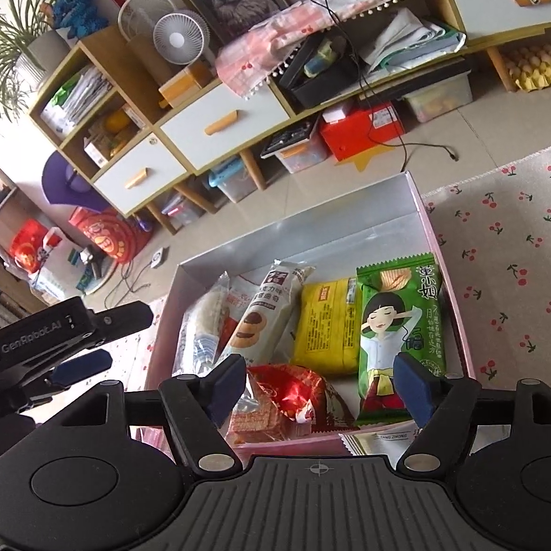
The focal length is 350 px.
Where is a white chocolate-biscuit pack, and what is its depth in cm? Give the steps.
Location: (268, 314)
Edges: (249, 303), (289, 321)
Apparent size = sqrt((289 - 249)**2 + (321 - 303)**2) = 44 px
Actual size ~ 3.4 cm
Depth = focal length * actual size / apparent size = 350 * 3.4 / 44 = 27.0 cm
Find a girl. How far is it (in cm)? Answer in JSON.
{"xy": [397, 328], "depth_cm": 19.0}
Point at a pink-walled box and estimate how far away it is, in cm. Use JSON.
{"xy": [418, 201], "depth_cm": 25.3}
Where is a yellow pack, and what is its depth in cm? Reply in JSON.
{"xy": [326, 323], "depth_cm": 24.1}
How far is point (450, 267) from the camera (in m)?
0.249
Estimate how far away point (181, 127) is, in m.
0.923
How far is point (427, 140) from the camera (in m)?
0.887
